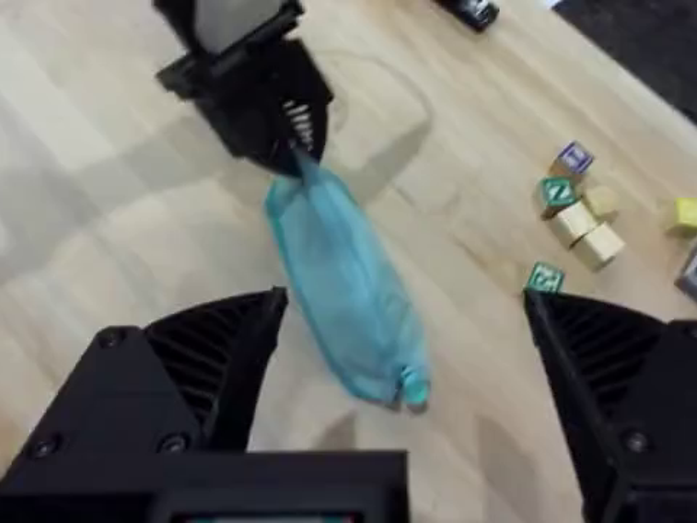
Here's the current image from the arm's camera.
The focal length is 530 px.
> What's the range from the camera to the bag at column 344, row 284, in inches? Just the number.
17.1
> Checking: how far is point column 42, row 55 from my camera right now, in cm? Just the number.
58.2
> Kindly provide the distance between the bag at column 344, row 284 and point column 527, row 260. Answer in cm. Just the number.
19.2
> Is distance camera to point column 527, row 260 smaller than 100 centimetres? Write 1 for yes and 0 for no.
1
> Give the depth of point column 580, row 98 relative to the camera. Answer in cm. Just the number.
57.6
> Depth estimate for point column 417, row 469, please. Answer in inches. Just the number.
17.3
